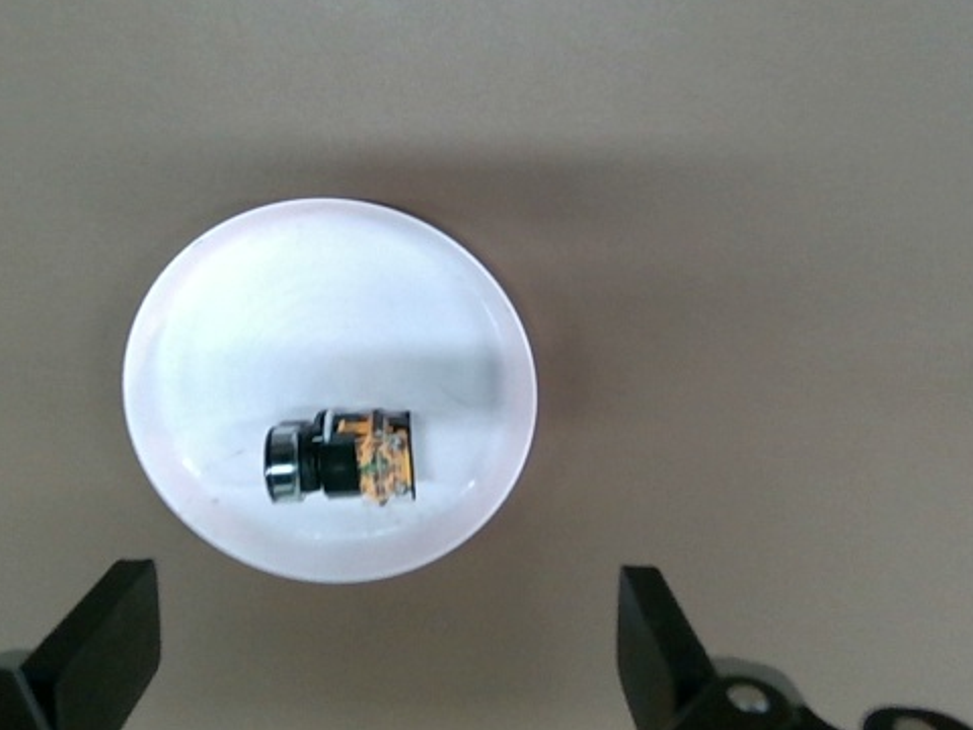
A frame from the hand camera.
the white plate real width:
184 mm
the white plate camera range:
357 mm
